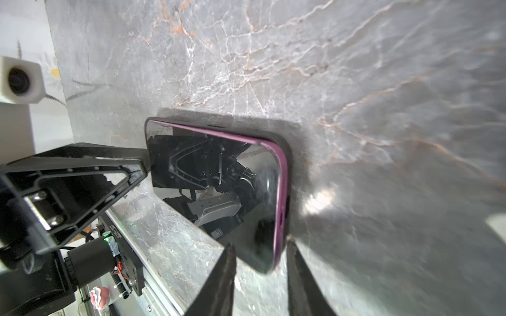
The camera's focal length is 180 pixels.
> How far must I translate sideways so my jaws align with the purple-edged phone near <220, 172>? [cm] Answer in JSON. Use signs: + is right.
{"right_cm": -2.3}
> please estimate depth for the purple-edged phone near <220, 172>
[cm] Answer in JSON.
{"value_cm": 11.2}
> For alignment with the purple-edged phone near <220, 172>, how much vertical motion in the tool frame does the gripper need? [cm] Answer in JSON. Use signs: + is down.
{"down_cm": -2.6}
